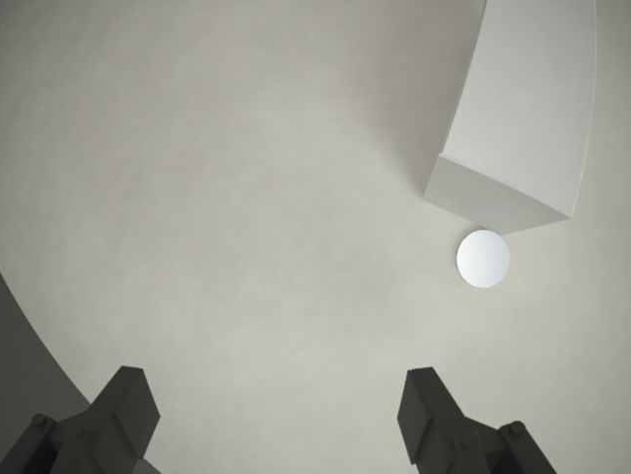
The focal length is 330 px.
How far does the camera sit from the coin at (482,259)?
5.0 in.
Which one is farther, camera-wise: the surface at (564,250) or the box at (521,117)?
The surface at (564,250).
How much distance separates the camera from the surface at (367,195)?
5.7 in.
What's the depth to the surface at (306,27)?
6.2 in.
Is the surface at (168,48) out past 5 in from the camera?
Yep.
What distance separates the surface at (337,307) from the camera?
5.7 in.
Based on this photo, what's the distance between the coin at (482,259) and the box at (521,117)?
2.9 in.
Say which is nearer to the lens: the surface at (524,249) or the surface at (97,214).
The surface at (524,249).
